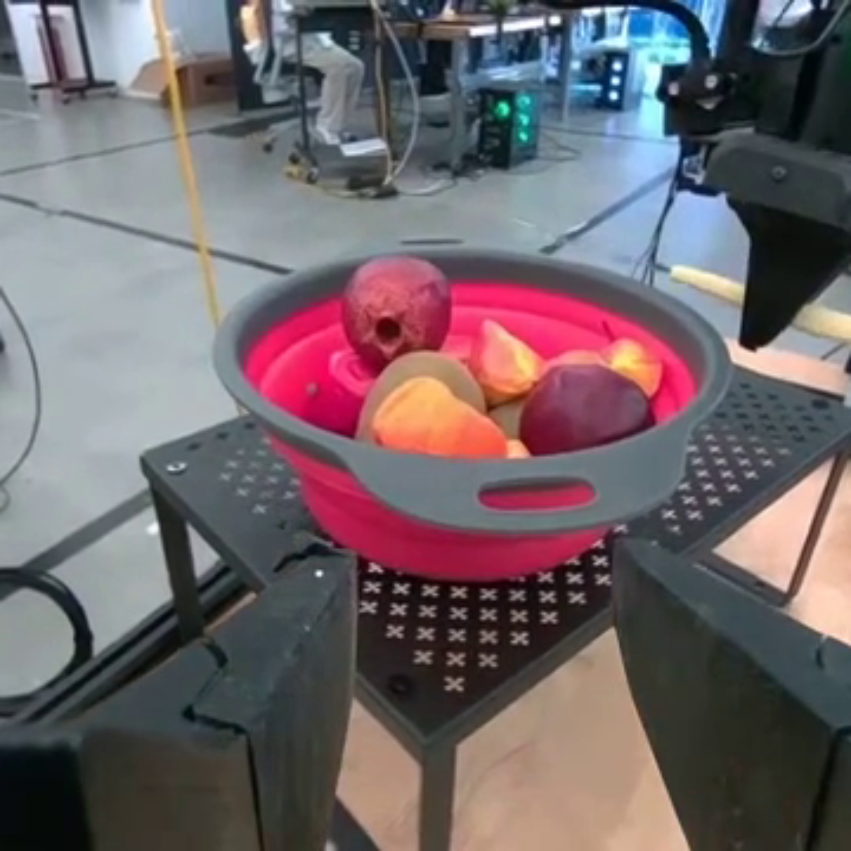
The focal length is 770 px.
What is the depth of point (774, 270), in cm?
35.1
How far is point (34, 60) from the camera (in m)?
6.021
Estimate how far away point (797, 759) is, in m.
0.063
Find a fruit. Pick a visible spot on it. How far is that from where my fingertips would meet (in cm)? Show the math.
Where the fingertips would meet: pixel (481, 566), depth ≈ 11.0 cm
Fruit: pixel (395, 299), depth ≈ 30.0 cm
Ahead = object depth − fingertip depth = 30.0 − 11.0 = 19.0 cm
Right of the fingertips ≈ -1.6 cm
Down from the fingertips ≈ -7.1 cm
Total distance = √(ahead² + right² + down²) = √(19.0² + (-1.6)² + (-7.1)²) = 20.3 cm
